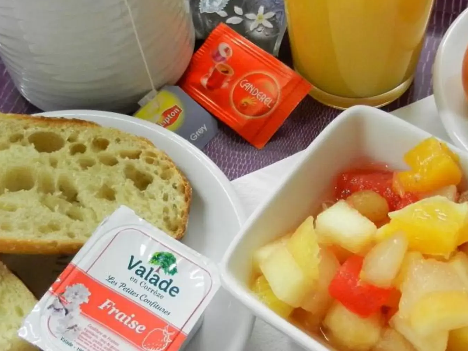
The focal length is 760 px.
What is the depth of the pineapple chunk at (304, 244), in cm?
23.7
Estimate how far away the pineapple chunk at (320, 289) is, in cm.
23.6
